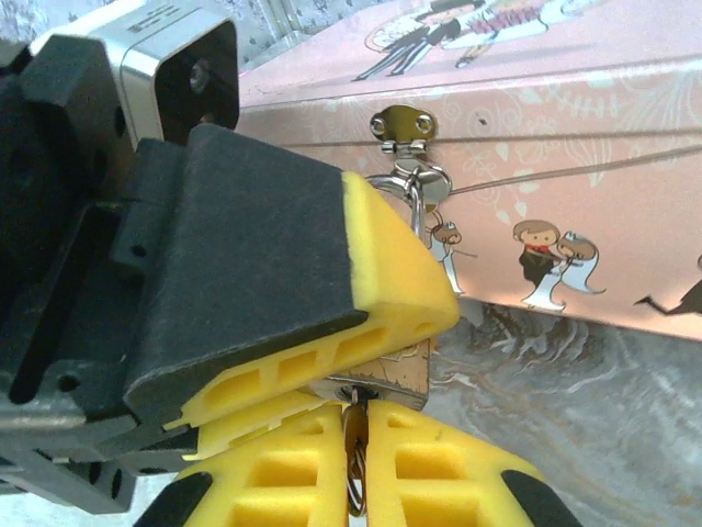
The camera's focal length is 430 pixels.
Query: wrist view, fingers at the brass padlock at [395, 371], up or down?
Result: Head up to aim at the brass padlock at [395, 371].
Query: From where this photo was taken, how far away is the brass padlock at [395, 371]? No need to be exact.
Result: It's 4 in away.
